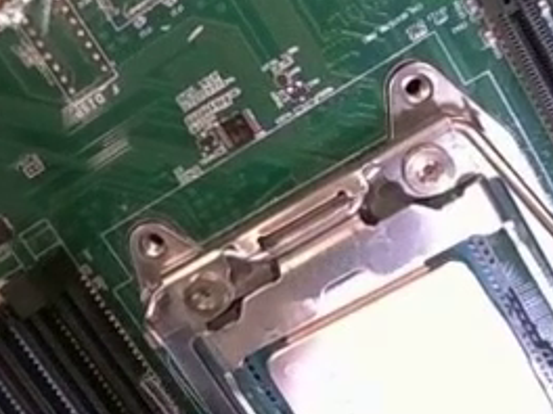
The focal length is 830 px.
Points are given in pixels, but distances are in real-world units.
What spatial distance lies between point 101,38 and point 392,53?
52 millimetres

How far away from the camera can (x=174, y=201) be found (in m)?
0.157

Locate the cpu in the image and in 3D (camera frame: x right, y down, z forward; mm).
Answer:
(413, 377), at (25, 32, 157)

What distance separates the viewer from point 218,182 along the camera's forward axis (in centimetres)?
15.6

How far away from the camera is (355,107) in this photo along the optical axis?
152 mm

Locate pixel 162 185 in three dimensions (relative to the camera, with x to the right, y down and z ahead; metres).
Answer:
(-0.022, -0.004, 0.156)

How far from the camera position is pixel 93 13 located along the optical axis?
0.148m

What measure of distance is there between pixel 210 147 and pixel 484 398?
6.9cm

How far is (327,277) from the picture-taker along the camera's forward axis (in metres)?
0.153

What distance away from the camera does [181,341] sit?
0.161m

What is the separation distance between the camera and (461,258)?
0.505 feet

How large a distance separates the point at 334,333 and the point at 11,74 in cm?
7.7

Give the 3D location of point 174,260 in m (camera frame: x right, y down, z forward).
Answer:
(-0.020, 0.010, 0.160)

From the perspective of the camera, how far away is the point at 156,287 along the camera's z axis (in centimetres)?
15.9

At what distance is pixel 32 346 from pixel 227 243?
0.046m
